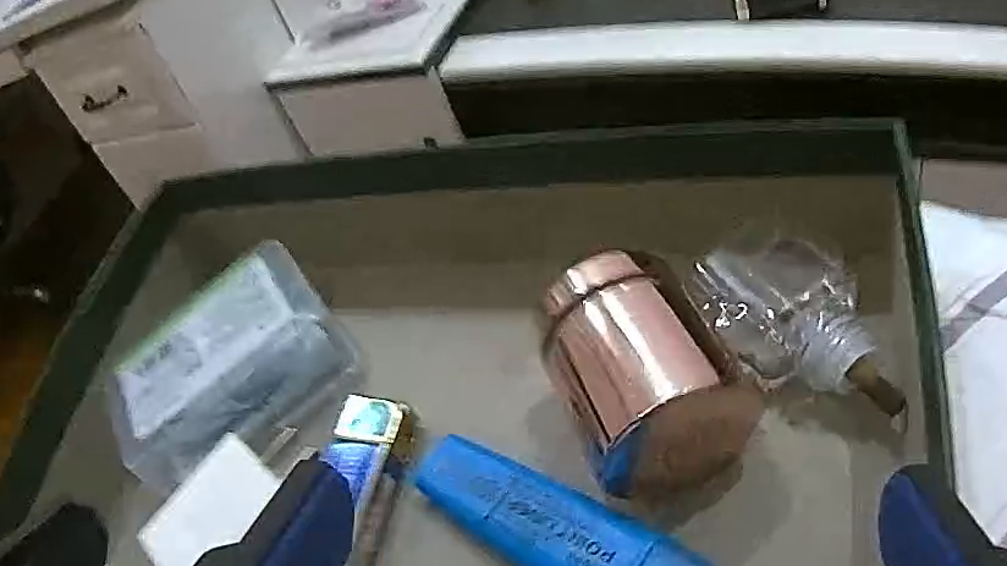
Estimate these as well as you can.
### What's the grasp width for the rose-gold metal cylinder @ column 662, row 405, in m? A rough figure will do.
0.04m

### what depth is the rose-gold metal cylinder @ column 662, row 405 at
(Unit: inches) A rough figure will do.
7in

